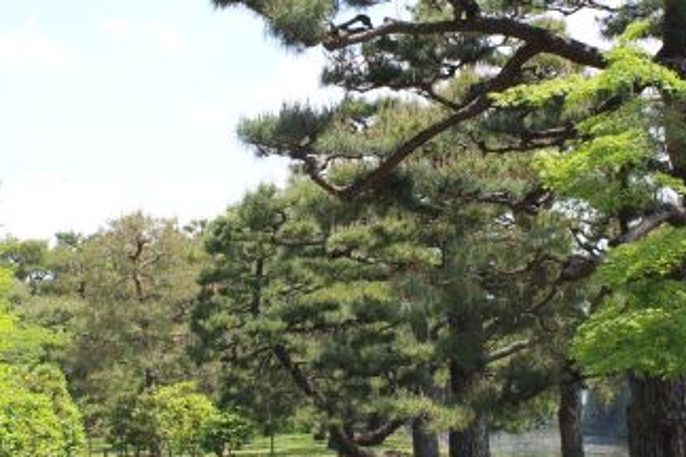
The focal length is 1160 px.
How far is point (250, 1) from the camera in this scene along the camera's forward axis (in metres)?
13.2

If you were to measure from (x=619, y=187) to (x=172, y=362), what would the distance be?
3706 cm

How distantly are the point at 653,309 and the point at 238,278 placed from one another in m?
28.9

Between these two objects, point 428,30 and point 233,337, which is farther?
point 233,337

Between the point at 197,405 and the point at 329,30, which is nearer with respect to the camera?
the point at 329,30

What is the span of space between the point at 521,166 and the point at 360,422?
22.7m

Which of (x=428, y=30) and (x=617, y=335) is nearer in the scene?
(x=617, y=335)

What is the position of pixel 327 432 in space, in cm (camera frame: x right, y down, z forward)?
(-56, 702, 3983)

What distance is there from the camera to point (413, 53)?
15.3 metres

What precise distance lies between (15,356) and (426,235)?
18.2m

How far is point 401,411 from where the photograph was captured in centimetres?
2557

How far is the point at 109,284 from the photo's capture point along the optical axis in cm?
4803

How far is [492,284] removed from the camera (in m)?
17.7

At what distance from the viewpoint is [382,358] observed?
28.2 meters

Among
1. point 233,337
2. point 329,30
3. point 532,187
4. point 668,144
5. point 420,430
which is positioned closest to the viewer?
point 668,144

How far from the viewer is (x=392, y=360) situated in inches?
1113

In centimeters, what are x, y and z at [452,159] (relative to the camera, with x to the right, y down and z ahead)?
(151, -96, 1637)

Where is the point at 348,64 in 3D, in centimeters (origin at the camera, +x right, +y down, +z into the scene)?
(6, -217, 1547)

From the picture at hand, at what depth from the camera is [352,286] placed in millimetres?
31745

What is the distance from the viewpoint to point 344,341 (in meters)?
30.1

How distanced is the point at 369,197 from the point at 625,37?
5545 mm

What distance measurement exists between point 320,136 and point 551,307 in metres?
5.47

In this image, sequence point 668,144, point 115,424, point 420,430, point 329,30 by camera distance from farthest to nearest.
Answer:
point 115,424
point 420,430
point 329,30
point 668,144
